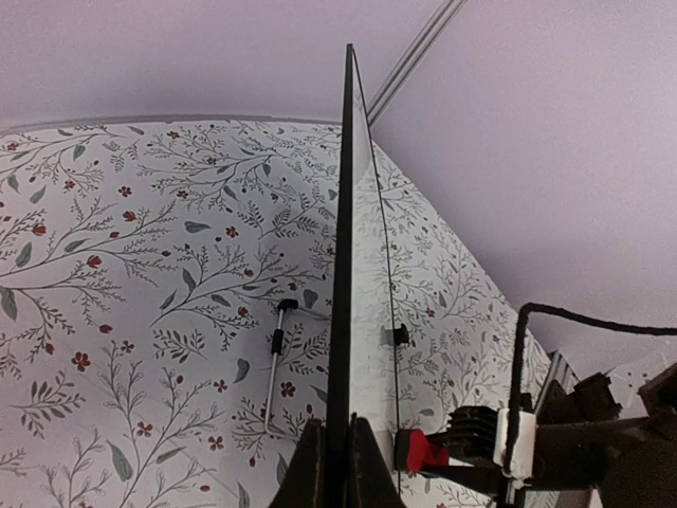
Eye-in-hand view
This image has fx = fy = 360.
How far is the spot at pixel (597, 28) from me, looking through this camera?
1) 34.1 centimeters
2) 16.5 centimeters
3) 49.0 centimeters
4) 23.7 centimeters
3

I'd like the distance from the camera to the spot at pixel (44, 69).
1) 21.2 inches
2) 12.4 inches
2

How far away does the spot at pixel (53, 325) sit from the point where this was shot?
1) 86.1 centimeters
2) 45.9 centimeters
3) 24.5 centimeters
3

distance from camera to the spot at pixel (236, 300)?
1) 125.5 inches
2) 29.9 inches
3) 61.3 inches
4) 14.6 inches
4

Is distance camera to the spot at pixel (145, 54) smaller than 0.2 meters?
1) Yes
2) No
2

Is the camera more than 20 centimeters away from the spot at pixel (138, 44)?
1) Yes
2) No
1

